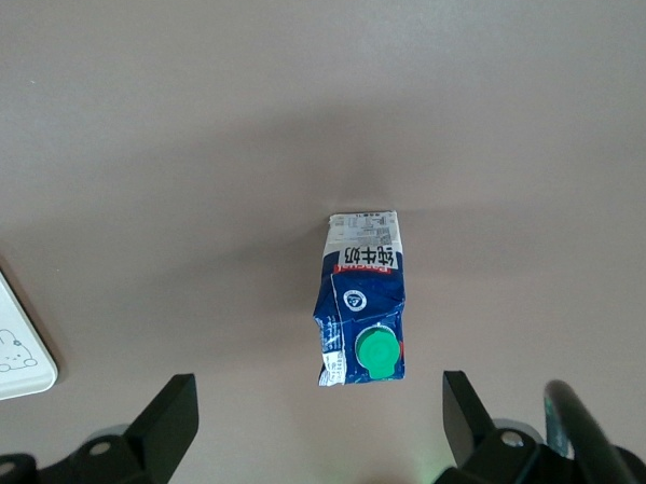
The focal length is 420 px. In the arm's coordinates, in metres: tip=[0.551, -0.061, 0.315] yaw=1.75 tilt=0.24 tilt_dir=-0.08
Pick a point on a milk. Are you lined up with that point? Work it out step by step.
Milk: at (365, 306)
Spot straight below the gripper: (352, 181)
Error right in the image ≈ 0.016 m
Error up in the image ≈ -0.049 m
Image right, in the arm's axes = (cos(yaw), sin(yaw)) = (cos(1.75), sin(1.75)) = (-0.178, 0.984)
Image up, in the arm's axes = (-sin(yaw), cos(yaw)) = (-0.984, -0.178)
Move = error right · image right + error up · image up = 0.016 · (-0.178, 0.984) + (-0.049) · (-0.984, -0.178) = (0.045, 0.024) m
Goal = tip + move = (0.551, -0.061) + (0.045, 0.024) = (0.596, -0.037) m
Length of the move = √(0.045² + 0.024²) = 0.051 m
Lined up (within 0.02 m)? 0.051 ≥ 0.02, so no
